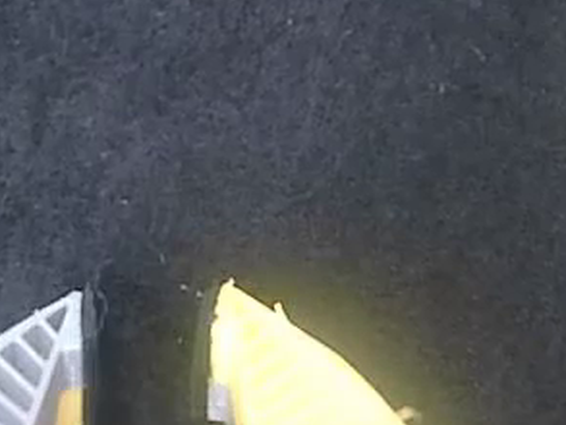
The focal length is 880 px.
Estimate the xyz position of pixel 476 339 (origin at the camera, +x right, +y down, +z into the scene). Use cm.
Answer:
(2.8, 1.9, 13.5)

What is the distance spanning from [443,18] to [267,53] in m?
0.026

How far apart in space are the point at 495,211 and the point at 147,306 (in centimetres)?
5.3

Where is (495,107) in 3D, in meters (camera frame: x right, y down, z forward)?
(0.031, -0.015, 0.133)

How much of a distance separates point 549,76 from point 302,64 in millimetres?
37

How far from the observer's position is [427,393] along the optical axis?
0.134 m

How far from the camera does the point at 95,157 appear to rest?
0.394 ft

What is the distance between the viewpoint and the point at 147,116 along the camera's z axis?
4.78 inches

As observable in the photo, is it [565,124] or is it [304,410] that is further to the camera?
[565,124]

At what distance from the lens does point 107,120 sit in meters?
0.120

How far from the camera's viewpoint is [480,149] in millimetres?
133

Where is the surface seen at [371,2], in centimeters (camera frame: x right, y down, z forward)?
(1.3, -3.0, 12.8)

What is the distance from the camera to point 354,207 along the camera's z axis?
129 millimetres

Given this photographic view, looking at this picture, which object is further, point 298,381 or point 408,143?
point 408,143

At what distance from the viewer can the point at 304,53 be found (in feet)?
0.413

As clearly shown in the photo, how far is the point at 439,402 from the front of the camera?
13.4 centimetres

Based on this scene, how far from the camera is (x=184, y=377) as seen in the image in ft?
0.411

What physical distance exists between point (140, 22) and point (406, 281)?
0.176ft

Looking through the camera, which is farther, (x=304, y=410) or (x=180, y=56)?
(x=180, y=56)

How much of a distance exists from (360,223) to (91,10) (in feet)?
0.160
